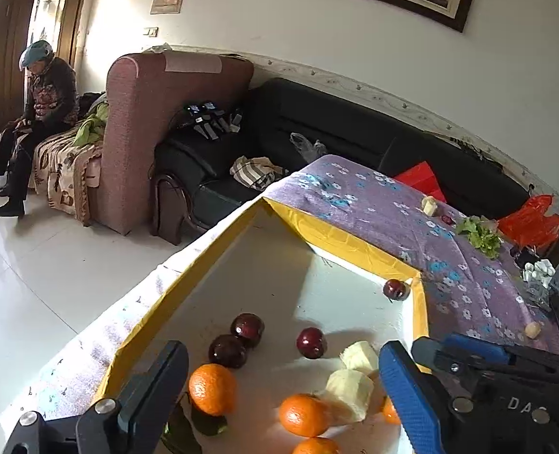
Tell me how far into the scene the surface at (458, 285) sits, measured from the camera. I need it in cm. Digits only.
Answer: 41.8
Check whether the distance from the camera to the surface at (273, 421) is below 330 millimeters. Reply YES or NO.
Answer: YES
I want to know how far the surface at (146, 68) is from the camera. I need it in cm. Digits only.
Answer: 96.1
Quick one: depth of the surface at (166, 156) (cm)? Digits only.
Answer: 126.6
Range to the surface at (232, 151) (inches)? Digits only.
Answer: 53.2
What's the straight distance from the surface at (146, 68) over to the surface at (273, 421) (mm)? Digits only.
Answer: 1212
